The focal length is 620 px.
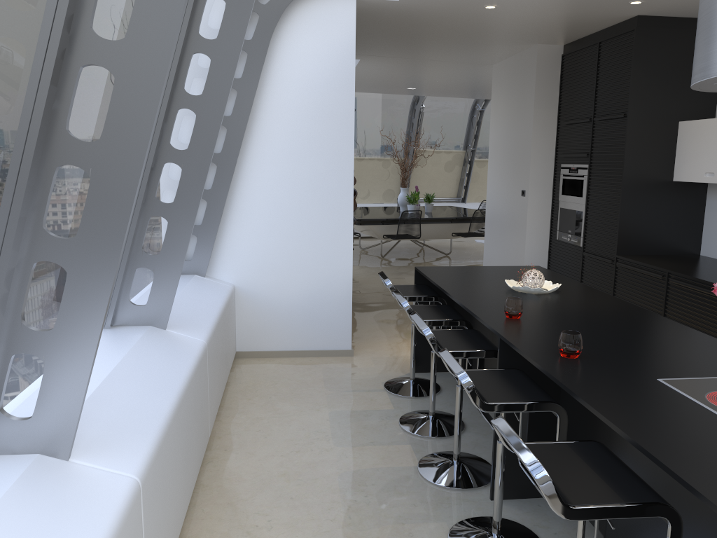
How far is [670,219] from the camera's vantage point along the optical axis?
5578 millimetres

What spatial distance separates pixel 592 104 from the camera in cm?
602

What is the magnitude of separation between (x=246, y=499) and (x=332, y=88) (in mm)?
3209

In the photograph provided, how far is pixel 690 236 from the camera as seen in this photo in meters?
5.63

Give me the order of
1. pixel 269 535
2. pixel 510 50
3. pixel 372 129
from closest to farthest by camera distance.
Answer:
pixel 269 535 < pixel 510 50 < pixel 372 129

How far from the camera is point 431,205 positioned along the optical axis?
36.6 ft

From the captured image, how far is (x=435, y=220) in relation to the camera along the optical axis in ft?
33.6

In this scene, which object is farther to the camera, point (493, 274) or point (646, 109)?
point (646, 109)

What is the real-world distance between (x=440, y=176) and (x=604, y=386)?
1215cm

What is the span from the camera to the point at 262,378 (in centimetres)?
476

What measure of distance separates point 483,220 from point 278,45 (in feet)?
19.8

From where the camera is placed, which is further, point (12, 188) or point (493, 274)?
point (493, 274)

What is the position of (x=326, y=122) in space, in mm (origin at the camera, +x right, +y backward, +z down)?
(-256, -4991, -1173)

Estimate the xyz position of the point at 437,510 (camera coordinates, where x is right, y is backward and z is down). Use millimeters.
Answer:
(383, -2995, 1164)

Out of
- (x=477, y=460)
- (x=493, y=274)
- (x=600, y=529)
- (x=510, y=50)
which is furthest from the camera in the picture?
(x=510, y=50)

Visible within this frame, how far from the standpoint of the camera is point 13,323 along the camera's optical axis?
6.15 ft

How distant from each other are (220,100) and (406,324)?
3649mm

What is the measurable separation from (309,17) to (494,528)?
3.88 m

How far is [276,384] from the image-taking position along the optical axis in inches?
182

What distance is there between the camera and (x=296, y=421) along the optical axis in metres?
3.99

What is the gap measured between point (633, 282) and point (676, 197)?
929mm

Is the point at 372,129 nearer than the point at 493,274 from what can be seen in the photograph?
No

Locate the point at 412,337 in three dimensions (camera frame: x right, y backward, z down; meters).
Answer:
(0.39, -4.53, 0.50)
